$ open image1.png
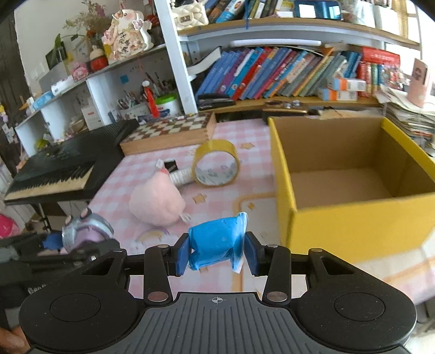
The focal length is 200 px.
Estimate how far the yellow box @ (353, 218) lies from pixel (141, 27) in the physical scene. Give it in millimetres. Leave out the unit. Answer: 709
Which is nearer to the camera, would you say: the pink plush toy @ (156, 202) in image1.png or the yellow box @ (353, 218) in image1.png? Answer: yellow box
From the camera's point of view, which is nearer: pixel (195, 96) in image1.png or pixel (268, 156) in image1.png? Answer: pixel (268, 156) in image1.png
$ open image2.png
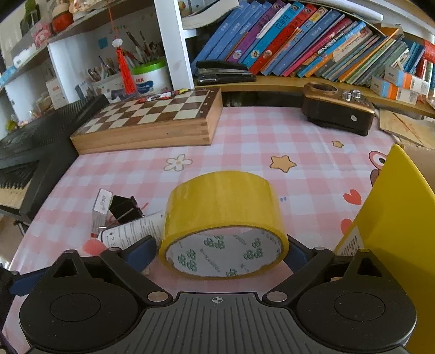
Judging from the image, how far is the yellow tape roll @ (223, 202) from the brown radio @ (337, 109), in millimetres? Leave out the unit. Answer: 294
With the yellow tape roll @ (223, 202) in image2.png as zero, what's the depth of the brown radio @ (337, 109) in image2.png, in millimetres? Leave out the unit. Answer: 173
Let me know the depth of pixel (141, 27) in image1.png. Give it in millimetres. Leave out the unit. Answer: 452
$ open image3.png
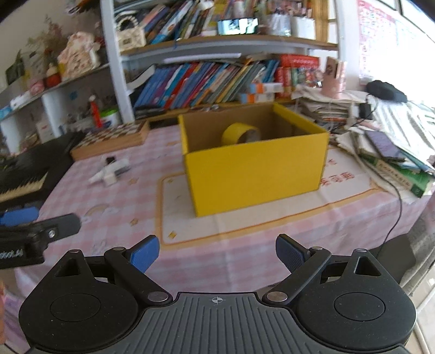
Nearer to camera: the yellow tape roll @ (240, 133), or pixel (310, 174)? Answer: pixel (310, 174)
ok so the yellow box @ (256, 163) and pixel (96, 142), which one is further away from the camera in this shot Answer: pixel (96, 142)
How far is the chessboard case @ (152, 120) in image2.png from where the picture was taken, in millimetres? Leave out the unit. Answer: 289
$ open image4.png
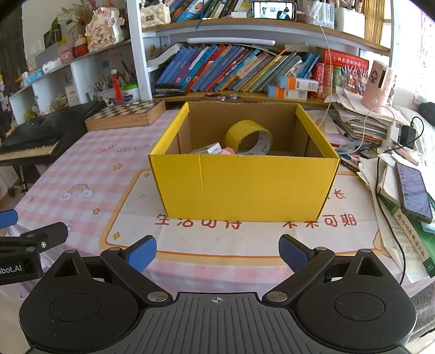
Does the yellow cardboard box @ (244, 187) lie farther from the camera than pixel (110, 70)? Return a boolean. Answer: False
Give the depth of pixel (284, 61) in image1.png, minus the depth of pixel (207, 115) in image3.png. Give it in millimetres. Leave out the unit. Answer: 126
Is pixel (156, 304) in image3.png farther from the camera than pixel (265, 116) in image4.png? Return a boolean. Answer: False
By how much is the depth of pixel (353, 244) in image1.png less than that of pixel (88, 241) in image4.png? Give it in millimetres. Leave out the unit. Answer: 94
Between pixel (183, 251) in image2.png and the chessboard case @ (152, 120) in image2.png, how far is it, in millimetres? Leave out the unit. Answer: 225
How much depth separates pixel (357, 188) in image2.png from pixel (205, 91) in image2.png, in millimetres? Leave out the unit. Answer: 147
